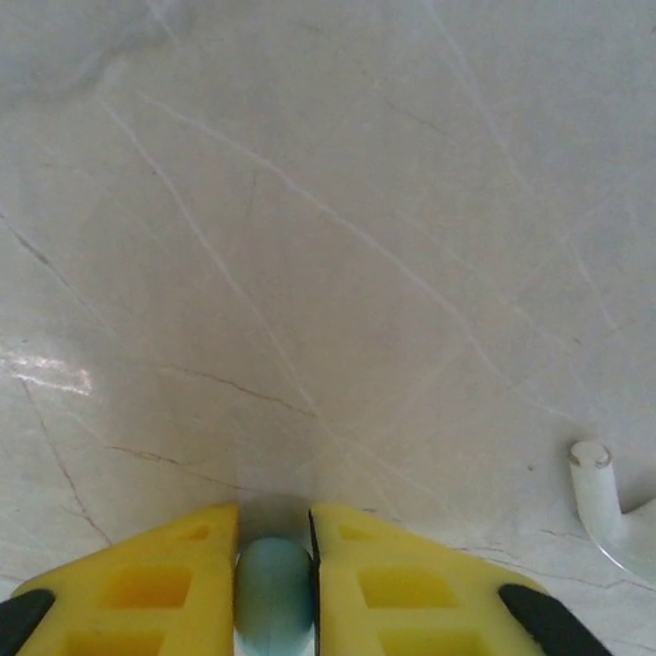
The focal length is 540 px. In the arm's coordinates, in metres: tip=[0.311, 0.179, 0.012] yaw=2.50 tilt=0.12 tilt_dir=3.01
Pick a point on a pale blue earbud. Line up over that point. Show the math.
Pale blue earbud: at (274, 611)
Going straight down, the gripper lands at: (274, 532)
Gap right in the image ≈ -0.002 m
Gap up in the image ≈ -0.001 m
Image right, in the arm's axes = (cos(yaw), sin(yaw)) = (cos(2.50), sin(2.50)) = (-0.801, 0.598)
Image up, in the arm's axes = (-sin(yaw), cos(yaw)) = (-0.598, -0.801)
Move = gap right × image right + gap up × image up = -0.002 × (-0.801, 0.598) + (-0.001) × (-0.598, -0.801) = (0.002, 0.000) m
New position = tip + move = (0.311, 0.179) + (0.002, 0.000) = (0.313, 0.179) m
Distance to move = √(0.002² + 0.000²) = 0.002 m
Lined up already (within 0.02 m)? 0.002 < 0.02, so yes
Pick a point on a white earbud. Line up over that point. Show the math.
White earbud: at (640, 526)
Going straight down, the gripper lands at: (274, 532)
Gap right in the image ≈ 0.066 m
Gap up in the image ≈ -0.003 m
Image right, in the arm's axes = (cos(yaw), sin(yaw)) = (cos(2.50), sin(2.50)) = (-0.801, 0.598)
Image up, in the arm's axes = (-sin(yaw), cos(yaw)) = (-0.598, -0.801)
Move = gap right × image right + gap up × image up = 0.066 × (-0.801, 0.598) + (-0.003) × (-0.598, -0.801) = (-0.051, 0.042) m
New position = tip + move = (0.311, 0.179) + (-0.051, 0.042) = (0.260, 0.221) m
Distance to move = √((-0.051)² + 0.042²) = 0.066 m
Lined up already (within 0.02 m)? 0.066 ≥ 0.02, so no
